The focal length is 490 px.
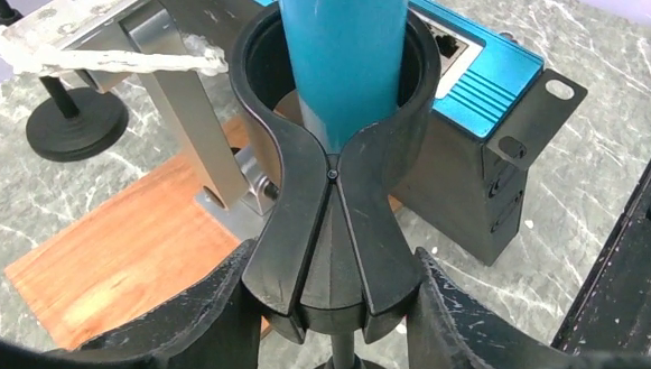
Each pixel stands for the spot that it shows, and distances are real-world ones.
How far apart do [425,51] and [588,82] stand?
0.580 meters

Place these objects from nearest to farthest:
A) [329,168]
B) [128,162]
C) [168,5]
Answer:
1. [329,168]
2. [168,5]
3. [128,162]

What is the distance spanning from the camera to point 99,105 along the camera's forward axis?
59.1 centimetres

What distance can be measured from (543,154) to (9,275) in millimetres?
564

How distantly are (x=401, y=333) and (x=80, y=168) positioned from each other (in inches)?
15.52

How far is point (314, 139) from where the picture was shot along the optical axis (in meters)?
0.128

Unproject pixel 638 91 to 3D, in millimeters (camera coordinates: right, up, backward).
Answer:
(406, 121, -599)

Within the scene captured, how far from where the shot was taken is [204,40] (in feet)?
1.074

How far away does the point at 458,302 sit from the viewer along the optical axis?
9.6cm

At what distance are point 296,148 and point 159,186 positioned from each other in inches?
16.74

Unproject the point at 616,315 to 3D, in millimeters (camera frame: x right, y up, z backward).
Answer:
(268, -120, -420)

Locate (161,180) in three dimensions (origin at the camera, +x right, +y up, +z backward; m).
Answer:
(-0.172, 0.004, -0.525)

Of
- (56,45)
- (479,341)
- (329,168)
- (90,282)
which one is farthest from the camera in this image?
(90,282)

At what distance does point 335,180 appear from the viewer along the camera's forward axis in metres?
0.123

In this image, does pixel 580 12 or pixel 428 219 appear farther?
pixel 580 12

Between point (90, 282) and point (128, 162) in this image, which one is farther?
point (128, 162)

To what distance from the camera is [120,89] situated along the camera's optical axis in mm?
632

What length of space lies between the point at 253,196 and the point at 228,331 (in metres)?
0.377

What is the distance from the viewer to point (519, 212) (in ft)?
1.222

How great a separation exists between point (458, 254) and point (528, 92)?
0.991 ft

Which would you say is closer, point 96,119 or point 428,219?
point 428,219

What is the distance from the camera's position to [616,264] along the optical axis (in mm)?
451

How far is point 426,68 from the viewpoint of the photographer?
13.5cm
